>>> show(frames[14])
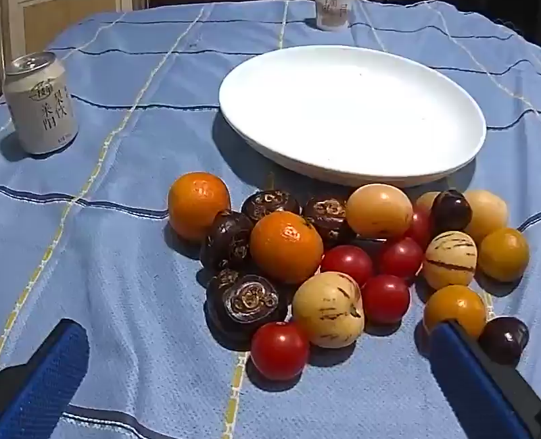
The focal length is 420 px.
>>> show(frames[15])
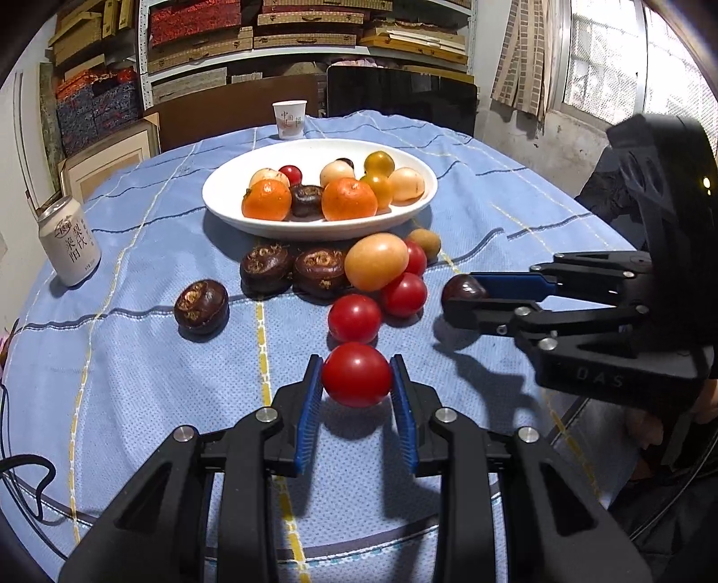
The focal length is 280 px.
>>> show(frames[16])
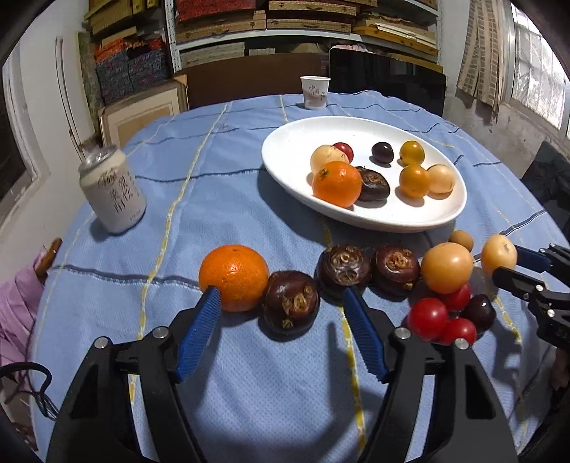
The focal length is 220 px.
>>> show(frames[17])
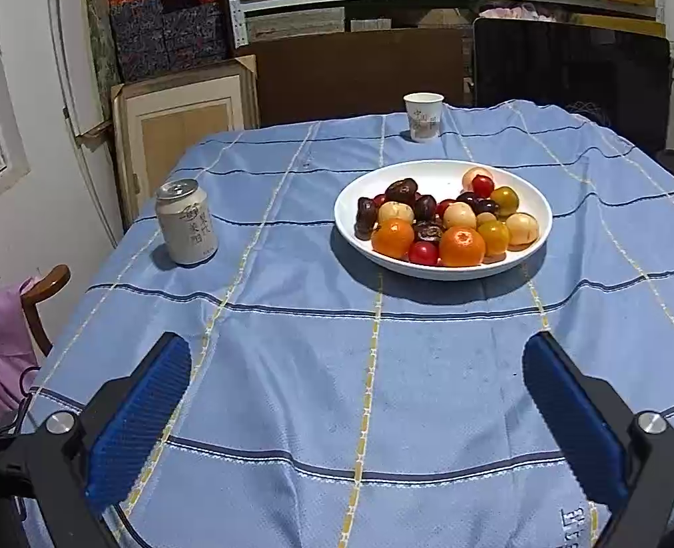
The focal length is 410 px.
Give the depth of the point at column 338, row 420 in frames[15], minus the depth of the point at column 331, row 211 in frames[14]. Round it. -0.15 m
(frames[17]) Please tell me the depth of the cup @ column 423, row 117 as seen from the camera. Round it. 0.70 m
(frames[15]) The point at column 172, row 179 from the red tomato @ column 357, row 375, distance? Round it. 0.47 m
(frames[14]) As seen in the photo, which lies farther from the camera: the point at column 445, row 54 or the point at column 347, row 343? the point at column 445, row 54
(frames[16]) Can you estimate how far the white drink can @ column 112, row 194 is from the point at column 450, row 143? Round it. 0.55 m
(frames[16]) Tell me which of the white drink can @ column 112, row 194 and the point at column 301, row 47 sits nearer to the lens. the white drink can @ column 112, row 194
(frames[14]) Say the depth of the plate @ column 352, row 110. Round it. 0.41 m
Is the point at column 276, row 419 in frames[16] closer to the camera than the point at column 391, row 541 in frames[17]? yes
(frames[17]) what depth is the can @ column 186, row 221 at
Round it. 0.44 m
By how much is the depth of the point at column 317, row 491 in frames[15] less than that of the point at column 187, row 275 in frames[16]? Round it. 0.06 m
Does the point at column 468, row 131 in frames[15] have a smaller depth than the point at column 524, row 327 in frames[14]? no
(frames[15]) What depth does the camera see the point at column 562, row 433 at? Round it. 0.11 m
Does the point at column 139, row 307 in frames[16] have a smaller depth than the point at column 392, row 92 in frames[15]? yes
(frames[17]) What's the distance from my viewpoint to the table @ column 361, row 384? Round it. 0.32 m
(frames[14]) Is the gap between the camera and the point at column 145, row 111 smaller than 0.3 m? no
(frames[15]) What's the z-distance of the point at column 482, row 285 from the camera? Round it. 0.16 m
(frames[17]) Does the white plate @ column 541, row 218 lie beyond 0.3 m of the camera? yes
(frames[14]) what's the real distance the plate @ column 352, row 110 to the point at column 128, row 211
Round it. 0.24 m
